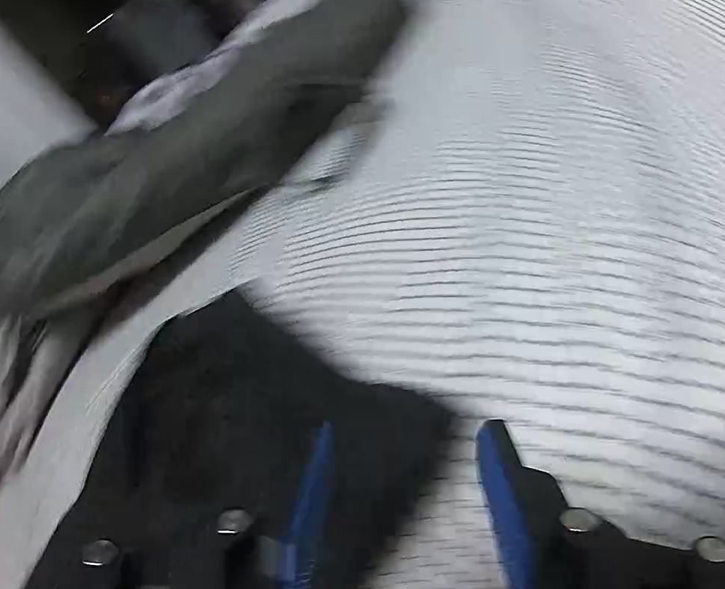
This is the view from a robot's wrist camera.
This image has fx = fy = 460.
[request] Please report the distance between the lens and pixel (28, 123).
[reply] 135.9 cm
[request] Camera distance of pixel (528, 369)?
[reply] 22.1 cm
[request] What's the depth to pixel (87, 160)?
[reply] 70.1 cm
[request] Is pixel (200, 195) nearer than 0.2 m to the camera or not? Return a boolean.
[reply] False
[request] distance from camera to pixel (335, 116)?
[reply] 53.8 cm
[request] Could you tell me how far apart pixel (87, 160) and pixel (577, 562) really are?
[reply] 87.5 cm
